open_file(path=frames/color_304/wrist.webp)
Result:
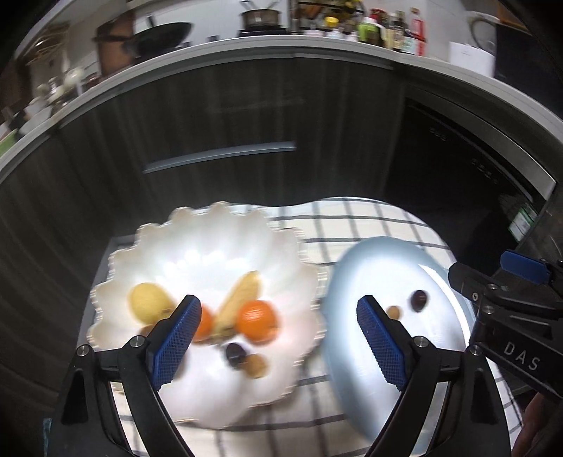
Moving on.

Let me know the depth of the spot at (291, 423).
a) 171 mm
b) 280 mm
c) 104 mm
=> a
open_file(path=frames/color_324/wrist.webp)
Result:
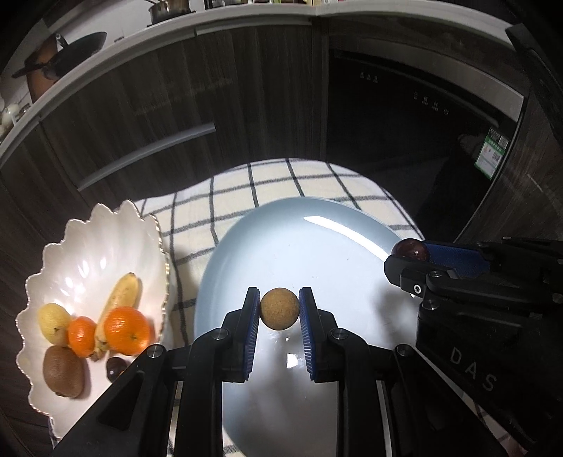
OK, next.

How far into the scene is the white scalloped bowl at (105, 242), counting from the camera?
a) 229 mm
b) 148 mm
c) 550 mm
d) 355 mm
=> a
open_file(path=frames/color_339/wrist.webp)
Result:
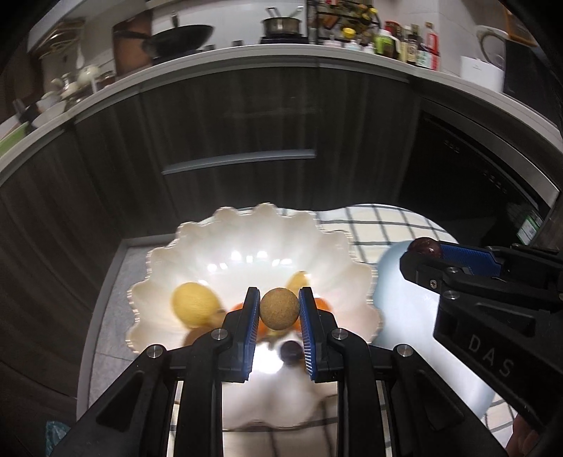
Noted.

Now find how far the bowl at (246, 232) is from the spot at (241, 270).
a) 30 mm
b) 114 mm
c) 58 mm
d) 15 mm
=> c
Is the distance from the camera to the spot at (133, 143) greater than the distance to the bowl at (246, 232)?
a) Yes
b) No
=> a
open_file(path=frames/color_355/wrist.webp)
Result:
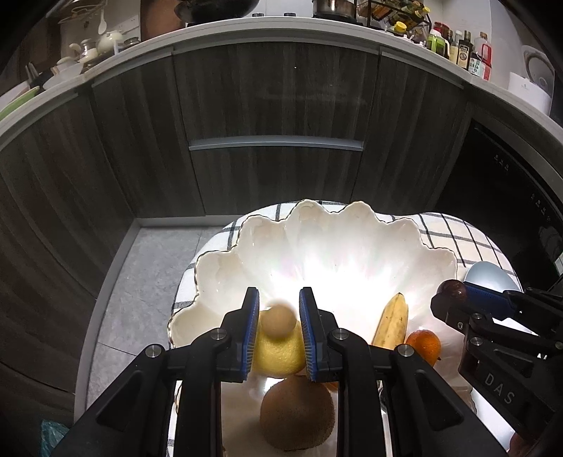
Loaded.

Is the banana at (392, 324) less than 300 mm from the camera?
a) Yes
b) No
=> a
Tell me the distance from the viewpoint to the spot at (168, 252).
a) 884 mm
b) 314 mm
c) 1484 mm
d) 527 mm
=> a
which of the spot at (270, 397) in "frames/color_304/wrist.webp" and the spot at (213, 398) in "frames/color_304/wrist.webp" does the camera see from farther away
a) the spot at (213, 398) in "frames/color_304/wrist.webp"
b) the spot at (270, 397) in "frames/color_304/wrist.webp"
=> a
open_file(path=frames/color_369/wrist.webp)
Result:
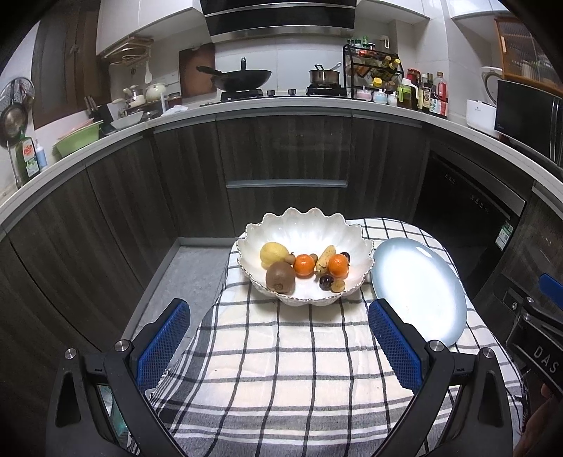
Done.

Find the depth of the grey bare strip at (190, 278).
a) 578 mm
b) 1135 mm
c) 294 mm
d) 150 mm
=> b
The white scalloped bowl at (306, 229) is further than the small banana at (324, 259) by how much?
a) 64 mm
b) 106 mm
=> b
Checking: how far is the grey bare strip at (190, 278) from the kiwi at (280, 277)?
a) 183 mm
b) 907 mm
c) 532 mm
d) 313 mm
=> b
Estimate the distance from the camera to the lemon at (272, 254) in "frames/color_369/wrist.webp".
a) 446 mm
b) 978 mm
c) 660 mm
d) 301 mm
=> a
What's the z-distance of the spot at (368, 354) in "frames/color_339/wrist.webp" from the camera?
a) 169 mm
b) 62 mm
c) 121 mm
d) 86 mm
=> b
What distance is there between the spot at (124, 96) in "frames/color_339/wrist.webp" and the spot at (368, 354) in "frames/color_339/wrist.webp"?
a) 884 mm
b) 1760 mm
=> a
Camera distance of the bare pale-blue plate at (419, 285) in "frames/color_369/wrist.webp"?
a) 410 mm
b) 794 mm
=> a
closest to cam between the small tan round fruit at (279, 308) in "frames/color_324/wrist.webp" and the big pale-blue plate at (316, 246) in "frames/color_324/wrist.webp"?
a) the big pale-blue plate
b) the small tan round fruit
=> b
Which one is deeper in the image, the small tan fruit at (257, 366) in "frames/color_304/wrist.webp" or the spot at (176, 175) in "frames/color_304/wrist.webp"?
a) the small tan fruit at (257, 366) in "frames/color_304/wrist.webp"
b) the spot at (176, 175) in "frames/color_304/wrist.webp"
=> b
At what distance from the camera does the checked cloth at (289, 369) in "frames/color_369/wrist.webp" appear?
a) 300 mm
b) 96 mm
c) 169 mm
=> a
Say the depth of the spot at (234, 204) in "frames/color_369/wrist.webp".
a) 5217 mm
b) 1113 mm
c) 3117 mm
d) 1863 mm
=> b
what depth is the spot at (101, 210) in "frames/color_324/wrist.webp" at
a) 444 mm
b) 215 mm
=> b
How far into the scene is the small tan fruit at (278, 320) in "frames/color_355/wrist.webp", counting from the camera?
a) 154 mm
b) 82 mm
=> a
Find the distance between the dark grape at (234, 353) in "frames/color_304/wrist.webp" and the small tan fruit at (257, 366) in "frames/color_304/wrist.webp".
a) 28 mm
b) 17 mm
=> a
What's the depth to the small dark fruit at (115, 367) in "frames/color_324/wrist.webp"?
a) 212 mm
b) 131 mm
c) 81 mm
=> b
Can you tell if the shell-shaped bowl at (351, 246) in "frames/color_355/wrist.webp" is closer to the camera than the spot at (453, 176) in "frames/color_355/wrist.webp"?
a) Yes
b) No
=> a
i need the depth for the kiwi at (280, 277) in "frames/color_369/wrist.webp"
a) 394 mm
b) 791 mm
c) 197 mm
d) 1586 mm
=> a
